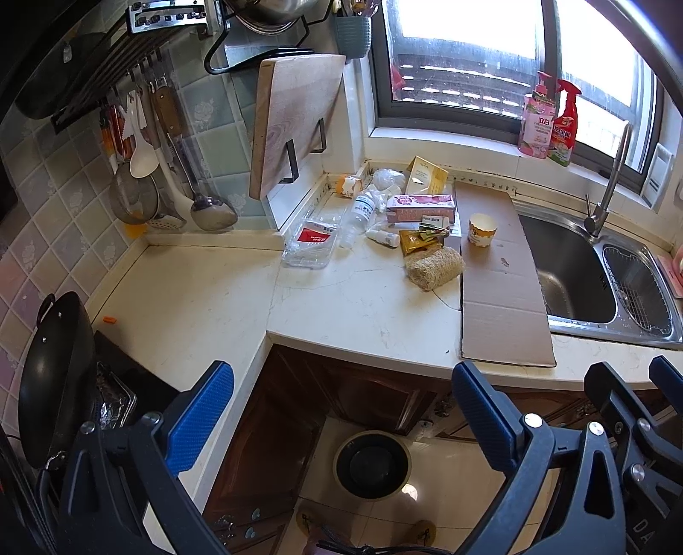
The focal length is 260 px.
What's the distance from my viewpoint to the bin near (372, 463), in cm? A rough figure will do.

Measured from the camera, the bin near (372, 463) is 82 centimetres away.

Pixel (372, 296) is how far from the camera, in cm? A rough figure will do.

The camera is separated from pixel (372, 296) by 42 centimetres.

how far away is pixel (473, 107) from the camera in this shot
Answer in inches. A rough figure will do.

Pixel (473, 107) appears at a camera distance of 23 inches.

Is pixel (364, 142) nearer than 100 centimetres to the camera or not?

yes

